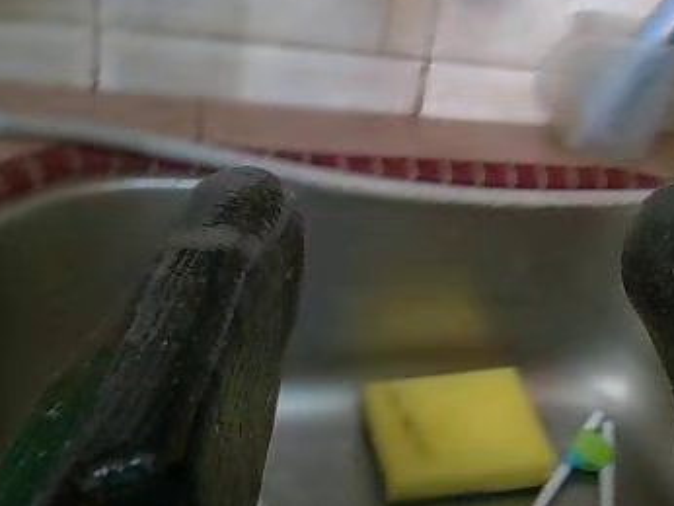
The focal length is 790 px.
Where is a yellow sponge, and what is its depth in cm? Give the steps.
Position in the image: (458, 429)
Endpoints: (372, 445), (542, 425)
Span in the image = √((542 - 372)² + (445 - 425)²) = 171 px
Actual span ≈ 9.8 cm
Depth = focal length · actual span / span in the image = 790 · 9.8 / 171 = 45.3 cm
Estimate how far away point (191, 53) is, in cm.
44.2
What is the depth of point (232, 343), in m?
0.068
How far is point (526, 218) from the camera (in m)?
0.432
